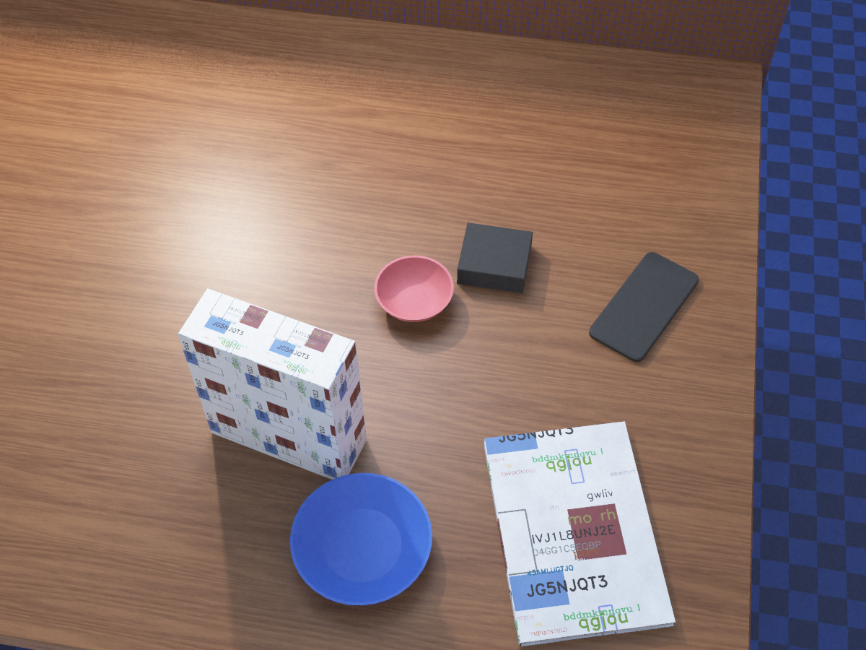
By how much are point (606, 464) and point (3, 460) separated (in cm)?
65.8

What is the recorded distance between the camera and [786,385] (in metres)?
2.137

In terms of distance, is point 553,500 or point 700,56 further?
point 700,56

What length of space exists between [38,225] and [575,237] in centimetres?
67.0

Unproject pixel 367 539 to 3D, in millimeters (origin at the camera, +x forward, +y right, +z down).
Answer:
(1234, -68, 224)

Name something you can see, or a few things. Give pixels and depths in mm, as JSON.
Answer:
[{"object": "bowl", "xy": [413, 288], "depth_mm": 1412}, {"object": "book", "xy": [576, 534], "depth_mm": 1226}]

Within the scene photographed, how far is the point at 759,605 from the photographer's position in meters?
1.908

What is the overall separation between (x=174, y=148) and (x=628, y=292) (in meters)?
0.619

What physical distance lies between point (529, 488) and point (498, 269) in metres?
0.277

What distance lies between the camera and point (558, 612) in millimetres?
1180

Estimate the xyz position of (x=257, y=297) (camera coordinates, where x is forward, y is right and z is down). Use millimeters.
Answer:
(1411, -209, -32)

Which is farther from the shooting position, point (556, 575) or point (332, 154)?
point (332, 154)

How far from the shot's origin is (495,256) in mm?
1405

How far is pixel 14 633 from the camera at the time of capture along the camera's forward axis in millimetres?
1185

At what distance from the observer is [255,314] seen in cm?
115.5

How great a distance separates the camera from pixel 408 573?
3.930 feet

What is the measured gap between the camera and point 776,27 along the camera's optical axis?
1.567 m
